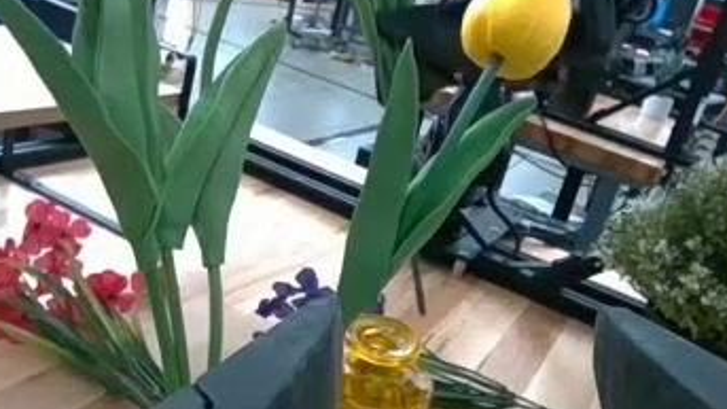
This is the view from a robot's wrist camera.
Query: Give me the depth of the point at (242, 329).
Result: ~551 mm
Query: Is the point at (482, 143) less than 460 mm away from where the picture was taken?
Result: Yes
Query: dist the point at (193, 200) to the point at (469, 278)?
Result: ~524 mm
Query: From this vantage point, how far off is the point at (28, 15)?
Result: ~194 mm
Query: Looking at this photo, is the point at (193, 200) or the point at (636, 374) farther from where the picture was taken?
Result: The point at (193, 200)
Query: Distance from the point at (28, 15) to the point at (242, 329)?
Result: ~387 mm
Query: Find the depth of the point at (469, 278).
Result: ~732 mm
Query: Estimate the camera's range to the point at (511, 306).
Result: ~695 mm
